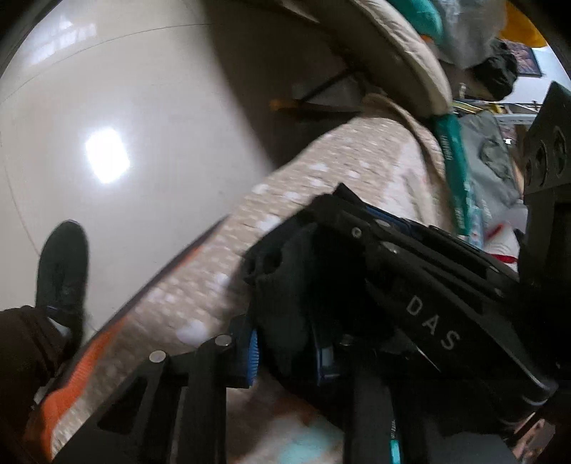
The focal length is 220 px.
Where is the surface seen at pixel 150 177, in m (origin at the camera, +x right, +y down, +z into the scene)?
(-0.259, -0.122, 0.354)

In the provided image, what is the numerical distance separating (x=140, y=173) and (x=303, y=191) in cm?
34.1

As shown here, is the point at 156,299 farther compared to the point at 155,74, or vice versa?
the point at 155,74

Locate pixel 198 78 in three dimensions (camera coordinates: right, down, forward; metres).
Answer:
(-0.214, -0.398, 0.400)

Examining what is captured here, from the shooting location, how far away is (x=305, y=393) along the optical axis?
0.108m

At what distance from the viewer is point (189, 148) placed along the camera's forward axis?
0.408m

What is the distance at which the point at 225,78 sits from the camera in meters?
0.453

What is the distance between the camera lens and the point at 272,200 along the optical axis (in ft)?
0.562

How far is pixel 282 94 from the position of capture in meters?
0.599

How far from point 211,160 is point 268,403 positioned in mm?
466

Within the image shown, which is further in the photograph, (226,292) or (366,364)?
(226,292)

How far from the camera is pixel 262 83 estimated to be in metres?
0.542

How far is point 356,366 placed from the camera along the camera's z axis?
63mm

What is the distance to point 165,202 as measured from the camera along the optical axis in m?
0.379

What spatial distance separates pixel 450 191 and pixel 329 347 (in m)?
0.561

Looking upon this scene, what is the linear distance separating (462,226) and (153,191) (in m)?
0.734

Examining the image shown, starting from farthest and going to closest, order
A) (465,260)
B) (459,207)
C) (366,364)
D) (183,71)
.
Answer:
(459,207)
(183,71)
(465,260)
(366,364)

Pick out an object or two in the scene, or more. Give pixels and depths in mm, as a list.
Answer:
- pants (286, 285): 96 mm
